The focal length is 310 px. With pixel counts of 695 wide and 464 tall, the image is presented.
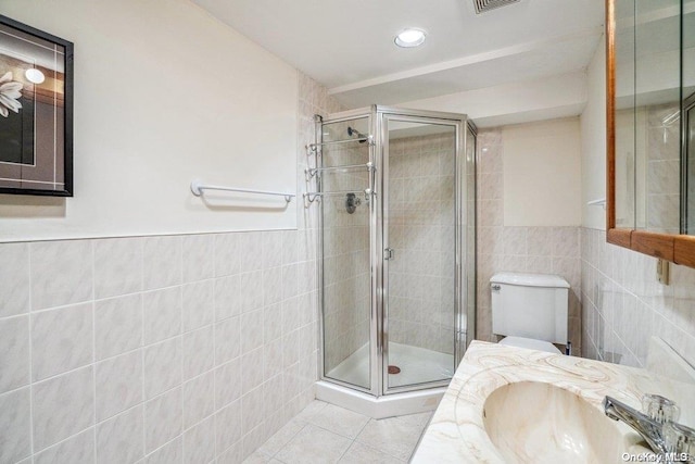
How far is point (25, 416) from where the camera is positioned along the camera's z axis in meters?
0.93

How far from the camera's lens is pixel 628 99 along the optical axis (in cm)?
86

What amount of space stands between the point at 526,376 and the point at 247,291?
130 centimetres

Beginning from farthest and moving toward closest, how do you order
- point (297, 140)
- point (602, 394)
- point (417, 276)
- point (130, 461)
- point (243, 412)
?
point (417, 276), point (297, 140), point (243, 412), point (130, 461), point (602, 394)

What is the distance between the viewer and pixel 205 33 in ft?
4.81

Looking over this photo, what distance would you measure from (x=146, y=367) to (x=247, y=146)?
44.7 inches

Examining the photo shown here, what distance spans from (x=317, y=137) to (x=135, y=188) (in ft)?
4.29

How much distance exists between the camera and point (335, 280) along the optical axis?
234 cm

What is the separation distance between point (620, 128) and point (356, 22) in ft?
4.09

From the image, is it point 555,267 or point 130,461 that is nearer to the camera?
point 130,461

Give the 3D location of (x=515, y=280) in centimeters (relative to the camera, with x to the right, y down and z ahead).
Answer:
(122, 36, 225)

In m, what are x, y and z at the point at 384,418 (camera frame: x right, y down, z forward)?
(0.24, 1.20, 1.99)

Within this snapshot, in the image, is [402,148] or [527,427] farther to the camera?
[402,148]

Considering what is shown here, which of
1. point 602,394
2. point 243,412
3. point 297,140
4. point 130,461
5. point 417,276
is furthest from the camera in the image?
point 417,276

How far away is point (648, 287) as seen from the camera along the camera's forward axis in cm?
102

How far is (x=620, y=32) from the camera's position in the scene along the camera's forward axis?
2.91 feet

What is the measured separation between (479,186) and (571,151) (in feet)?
2.21

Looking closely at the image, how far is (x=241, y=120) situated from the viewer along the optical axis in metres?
1.66

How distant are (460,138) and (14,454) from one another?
8.44ft

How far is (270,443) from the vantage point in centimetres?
176

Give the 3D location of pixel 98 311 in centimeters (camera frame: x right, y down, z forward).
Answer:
(-87, 28, 108)

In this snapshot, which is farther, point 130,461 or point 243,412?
point 243,412

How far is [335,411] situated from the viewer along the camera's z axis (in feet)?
6.81
